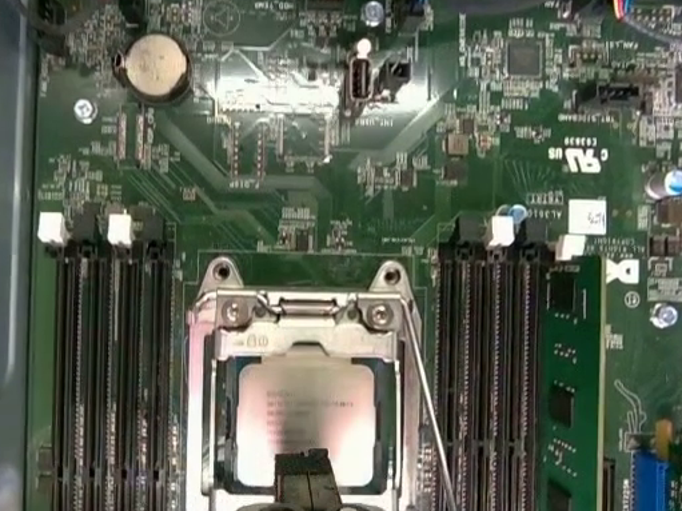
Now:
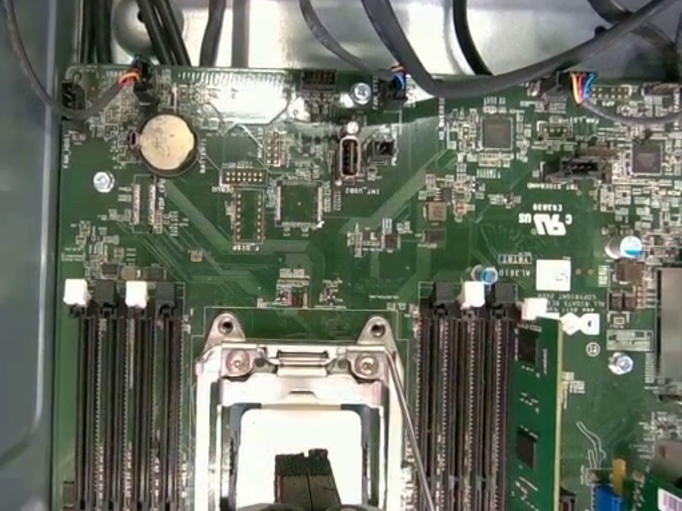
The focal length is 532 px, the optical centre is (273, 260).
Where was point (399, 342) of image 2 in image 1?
[416, 290]
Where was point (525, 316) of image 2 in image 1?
[559, 256]
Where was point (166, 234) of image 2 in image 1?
[155, 169]
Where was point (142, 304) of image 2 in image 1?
[126, 242]
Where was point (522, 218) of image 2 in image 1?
[552, 153]
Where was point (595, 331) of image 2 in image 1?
[635, 279]
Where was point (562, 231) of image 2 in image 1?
[597, 168]
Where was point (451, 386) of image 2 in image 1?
[475, 339]
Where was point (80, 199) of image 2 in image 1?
[59, 131]
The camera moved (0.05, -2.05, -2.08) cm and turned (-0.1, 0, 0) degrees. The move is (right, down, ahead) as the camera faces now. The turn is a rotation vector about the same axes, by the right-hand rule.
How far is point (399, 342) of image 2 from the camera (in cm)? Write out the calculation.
Match in image 1: (416, 290)
Lens distortion: small
Corrected for the turn = (416, 290) rotated by (0.1, 0, 0) degrees = (416, 289)
Parallax in y = 289 - 342 = -53 px
Pixels from centre = 289 - 260 = 29 px
Depth = (focal length * move down - pixels from centre * move ahead) / parallax = (532 * (-2.05) - 29 * (-2.08)) / (-53) = (-1090.6 - (-60.32)) / (-53) = -1030.28 / (-53) = 19.4 cm
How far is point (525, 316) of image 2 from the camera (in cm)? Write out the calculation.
Match in image 1: (559, 256)
Lens distortion: small
Corrected for the turn = (559, 256) rotated by (0.1, 0, 0) degrees = (559, 255)
Parallax in y = 255 - 316 = -61 px
Pixels from centre = 255 - 260 = -5 px
Depth = (focal length * move down - pixels from centre * move ahead) / parallax = (532 * (-2.05) - (-5) * (-2.08)) / (-61) = (-1090.6 - 10.4) / (-61) = -1101 / (-61) = 18.0 cm
